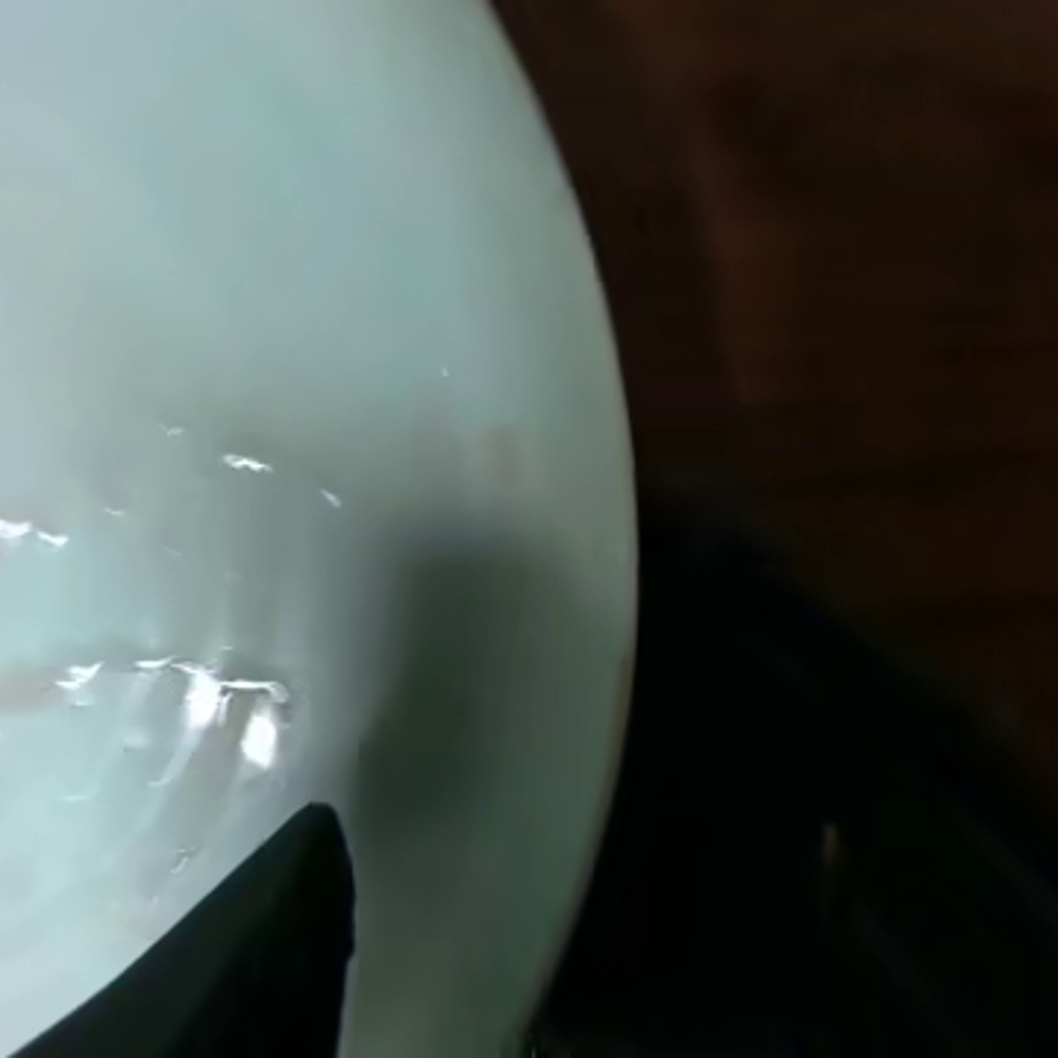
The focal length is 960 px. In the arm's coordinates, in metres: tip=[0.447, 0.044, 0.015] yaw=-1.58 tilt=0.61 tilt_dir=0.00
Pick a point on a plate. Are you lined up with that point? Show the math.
Plate: at (48, 351)
Where the gripper would land if it went straight down: (537, 854)
Error right in the image ≈ -0.059 m
Error up in the image ≈ 0.057 m
Image right, in the arm's axes = (cos(yaw), sin(yaw)) = (cos(-1.58), sin(-1.58)) = (-0.009, -1.000)
Image up, in the arm's axes = (-sin(yaw), cos(yaw)) = (1.000, -0.009)
Move = error right * image right + error up * image up = -0.059 * (-0.009, -1.000) + 0.057 * (1.000, -0.009) = (0.058, 0.058) m
Goal = tip + move = (0.447, 0.044) + (0.058, 0.058) = (0.505, 0.102) m
Distance to move = sqrt(0.058^2 + 0.058^2) = 0.082 m
Lined up (within 0.02 m)? 0.082 >= 0.02, so no
